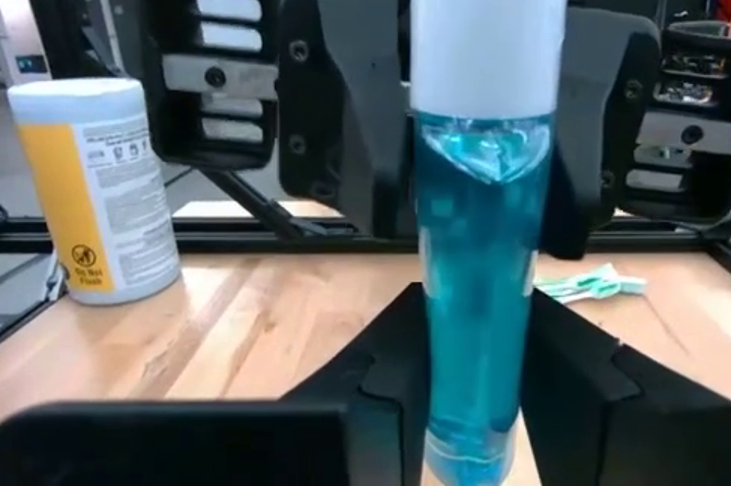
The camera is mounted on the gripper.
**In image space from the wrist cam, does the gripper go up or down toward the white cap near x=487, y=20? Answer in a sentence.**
Go up.

